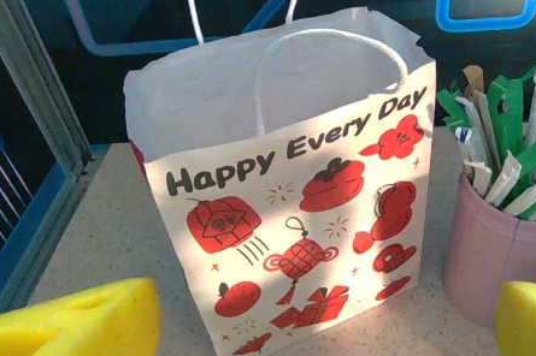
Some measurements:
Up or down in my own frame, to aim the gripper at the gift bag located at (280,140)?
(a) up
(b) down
b
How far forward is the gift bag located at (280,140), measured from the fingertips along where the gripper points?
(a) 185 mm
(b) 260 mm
a
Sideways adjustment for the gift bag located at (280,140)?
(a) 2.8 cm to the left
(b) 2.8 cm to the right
a
